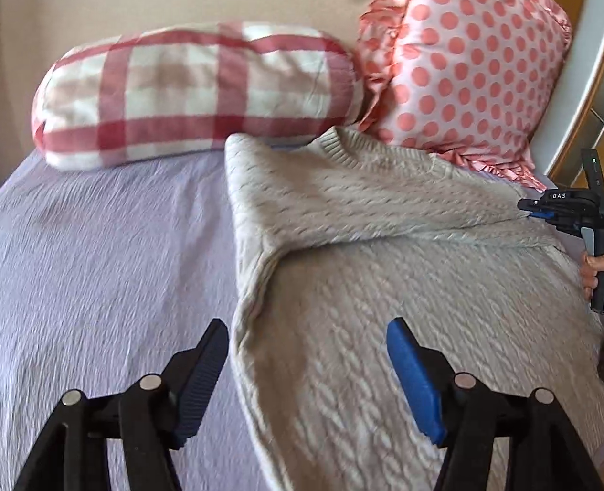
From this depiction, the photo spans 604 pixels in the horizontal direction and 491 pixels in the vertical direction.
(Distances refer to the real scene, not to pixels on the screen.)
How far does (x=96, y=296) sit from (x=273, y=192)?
0.564 feet

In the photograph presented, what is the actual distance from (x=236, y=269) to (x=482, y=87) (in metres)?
0.449

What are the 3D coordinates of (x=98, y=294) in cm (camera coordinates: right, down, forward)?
(-15.4, 3.6, 18.1)

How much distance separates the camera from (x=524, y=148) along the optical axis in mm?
509

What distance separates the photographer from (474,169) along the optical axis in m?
0.451

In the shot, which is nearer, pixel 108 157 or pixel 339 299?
pixel 339 299

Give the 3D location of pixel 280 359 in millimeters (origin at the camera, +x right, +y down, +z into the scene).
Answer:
(-13, 70, 171)

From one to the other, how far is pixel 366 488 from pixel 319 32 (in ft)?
1.500

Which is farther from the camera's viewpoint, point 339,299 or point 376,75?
point 376,75

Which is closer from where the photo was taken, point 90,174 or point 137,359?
point 137,359

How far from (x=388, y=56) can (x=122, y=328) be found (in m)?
0.452

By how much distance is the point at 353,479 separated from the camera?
0.410 ft

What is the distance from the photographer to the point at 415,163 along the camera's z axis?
400mm

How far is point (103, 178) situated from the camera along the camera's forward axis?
26.5 centimetres

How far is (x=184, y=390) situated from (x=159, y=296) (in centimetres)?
14.2

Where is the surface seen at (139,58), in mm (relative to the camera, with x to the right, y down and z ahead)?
(-174, -203, 232)

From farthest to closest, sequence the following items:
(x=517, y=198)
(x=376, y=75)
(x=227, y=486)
1. (x=517, y=198)
2. (x=376, y=75)
3. (x=227, y=486)

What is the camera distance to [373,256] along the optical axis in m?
0.251

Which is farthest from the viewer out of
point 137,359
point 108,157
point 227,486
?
point 108,157

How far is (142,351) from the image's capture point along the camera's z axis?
0.531ft

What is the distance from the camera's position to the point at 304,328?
0.626ft

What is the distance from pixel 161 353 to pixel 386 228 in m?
0.207

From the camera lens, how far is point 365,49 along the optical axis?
0.337 metres
